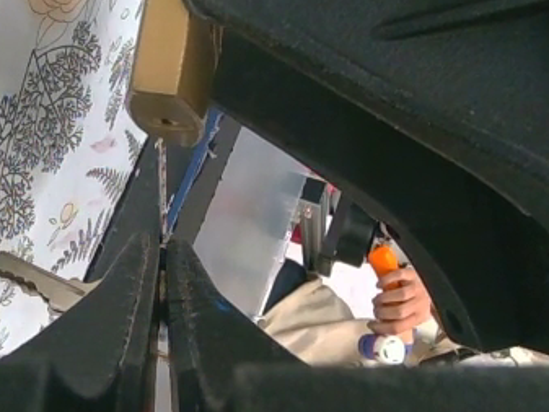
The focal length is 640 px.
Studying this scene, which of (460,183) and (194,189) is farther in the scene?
(194,189)

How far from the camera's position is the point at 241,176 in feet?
1.514

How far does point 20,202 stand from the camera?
185mm

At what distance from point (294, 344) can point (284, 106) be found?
93.1 centimetres

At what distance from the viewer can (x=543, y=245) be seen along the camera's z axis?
0.171m

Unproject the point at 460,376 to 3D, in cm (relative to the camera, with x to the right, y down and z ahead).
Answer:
(1.0, 0.9, 3.6)

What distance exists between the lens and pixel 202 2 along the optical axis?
4.34 inches

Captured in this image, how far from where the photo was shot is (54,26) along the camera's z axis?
17.3 centimetres

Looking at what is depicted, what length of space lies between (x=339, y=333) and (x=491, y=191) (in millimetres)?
939

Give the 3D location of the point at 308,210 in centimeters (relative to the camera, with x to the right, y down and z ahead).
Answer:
(4.0, 0.5, 82.1)

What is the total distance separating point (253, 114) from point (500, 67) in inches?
2.75

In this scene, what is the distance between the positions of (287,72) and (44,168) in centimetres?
8.2

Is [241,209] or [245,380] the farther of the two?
[241,209]

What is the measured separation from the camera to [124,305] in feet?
0.319

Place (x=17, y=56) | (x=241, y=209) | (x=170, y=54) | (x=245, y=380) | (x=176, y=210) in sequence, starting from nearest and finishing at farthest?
(x=245, y=380)
(x=170, y=54)
(x=17, y=56)
(x=176, y=210)
(x=241, y=209)

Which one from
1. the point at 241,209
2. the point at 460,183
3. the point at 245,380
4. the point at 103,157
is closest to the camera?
the point at 245,380

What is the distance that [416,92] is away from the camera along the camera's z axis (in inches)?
4.49

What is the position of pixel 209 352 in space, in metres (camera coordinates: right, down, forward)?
(-0.008, 0.018, 0.081)

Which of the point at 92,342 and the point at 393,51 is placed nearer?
the point at 92,342

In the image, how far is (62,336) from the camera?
83 mm

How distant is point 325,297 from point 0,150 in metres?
0.977

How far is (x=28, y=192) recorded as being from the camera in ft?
0.616
